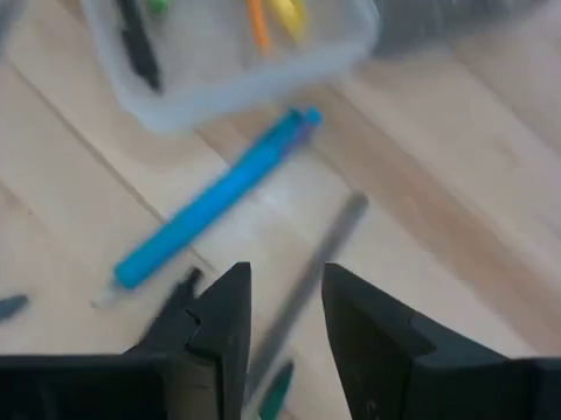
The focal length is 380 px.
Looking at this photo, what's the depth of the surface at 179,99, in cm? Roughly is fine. 20 cm from the camera.
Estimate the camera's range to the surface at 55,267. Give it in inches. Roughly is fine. 7 in, roughly.
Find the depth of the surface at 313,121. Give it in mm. I'd estimate 206 mm.
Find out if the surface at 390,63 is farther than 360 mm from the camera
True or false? False
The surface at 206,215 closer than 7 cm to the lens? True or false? False
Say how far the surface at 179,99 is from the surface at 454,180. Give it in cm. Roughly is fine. Straight line: 16 cm.
